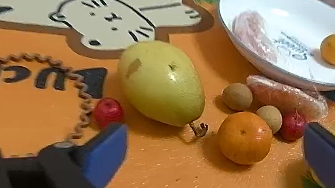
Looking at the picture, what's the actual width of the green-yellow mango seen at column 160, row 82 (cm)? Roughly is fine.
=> 7
